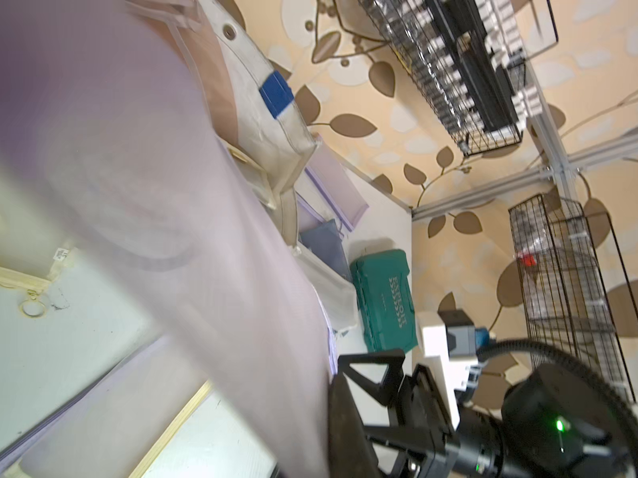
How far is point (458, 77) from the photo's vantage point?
344mm

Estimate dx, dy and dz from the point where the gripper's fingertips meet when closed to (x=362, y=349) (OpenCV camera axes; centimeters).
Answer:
(10.0, 19.6, 53.6)

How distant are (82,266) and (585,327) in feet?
2.811

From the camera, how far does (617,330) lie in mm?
495

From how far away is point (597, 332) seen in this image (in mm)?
502

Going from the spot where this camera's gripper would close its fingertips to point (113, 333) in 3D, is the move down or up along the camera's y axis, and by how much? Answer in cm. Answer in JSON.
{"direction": "down", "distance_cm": 6.6}

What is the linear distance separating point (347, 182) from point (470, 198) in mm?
394

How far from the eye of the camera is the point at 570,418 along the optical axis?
0.204 metres

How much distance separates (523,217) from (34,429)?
82.6 centimetres

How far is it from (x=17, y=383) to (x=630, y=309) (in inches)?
37.20

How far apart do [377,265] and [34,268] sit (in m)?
0.574

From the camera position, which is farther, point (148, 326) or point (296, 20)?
point (296, 20)

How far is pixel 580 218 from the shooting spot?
0.572 meters

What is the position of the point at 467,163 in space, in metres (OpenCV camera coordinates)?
(0.396, -0.188, 0.699)

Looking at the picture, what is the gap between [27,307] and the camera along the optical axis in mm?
318

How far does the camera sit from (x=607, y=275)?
20.82 inches

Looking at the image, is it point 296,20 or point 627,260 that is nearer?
point 296,20

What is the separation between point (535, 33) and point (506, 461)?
0.550 m

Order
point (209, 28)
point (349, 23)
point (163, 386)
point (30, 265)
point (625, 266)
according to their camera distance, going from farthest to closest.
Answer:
1. point (625, 266)
2. point (349, 23)
3. point (163, 386)
4. point (30, 265)
5. point (209, 28)

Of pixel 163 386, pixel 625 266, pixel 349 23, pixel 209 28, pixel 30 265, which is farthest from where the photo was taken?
pixel 625 266

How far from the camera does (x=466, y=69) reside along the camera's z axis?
33.4 cm

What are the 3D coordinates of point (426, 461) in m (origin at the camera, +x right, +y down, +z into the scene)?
(0.087, 0.167, 0.213)

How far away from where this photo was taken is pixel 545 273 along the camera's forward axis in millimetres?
546

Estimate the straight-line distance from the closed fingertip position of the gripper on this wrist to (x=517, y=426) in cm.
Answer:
25.9

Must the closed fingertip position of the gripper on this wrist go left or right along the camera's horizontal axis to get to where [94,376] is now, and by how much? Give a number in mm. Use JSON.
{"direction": "left", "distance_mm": 280}

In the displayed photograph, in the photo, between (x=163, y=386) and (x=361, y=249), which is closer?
(x=163, y=386)

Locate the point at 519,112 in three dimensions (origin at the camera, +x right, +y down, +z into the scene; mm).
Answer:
(276, -163, 357)
